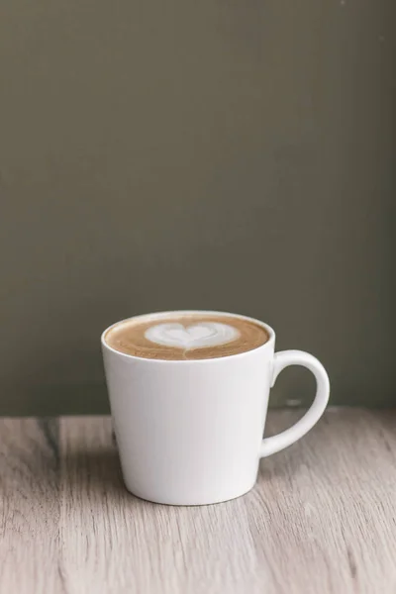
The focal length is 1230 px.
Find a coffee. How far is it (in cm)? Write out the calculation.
Location: (186, 336)
Edge pixels: (105, 338), (267, 336)
Span in pixels = sqrt((267 - 105)**2 + (338 - 336)**2) = 162 px
True span ~ 8.8 cm
Distance from the camera = focal length * true span / span in pixels = 1230 * 8.8 / 162 = 66.8 cm
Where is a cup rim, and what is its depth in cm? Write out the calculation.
Location: (191, 312)
Edge pixels: (100, 338), (274, 334)
Span in pixels = sqrt((274 - 100)**2 + (338 - 334)**2) = 174 px
True span ~ 9.2 cm
Distance from the camera = focal length * true span / span in pixels = 1230 * 9.2 / 174 = 65.0 cm
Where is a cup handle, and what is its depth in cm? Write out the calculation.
Location: (311, 412)
Edge pixels: (286, 446), (309, 354)
Span in pixels = sqrt((309 - 286)**2 + (446 - 354)**2) = 95 px
True span ~ 5.1 cm
Distance from the camera = focal length * true span / span in pixels = 1230 * 5.1 / 95 = 66.0 cm
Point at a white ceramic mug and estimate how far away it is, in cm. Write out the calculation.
Location: (201, 418)
Edge pixels: (118, 442), (328, 382)
Span in pixels = sqrt((328 - 118)**2 + (442 - 382)**2) = 218 px
True span ~ 11.2 cm
Distance from the camera = focal length * true span / span in pixels = 1230 * 11.2 / 218 = 63.2 cm
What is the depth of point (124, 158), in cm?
70.9
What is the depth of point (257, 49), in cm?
70.0
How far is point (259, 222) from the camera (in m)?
0.72
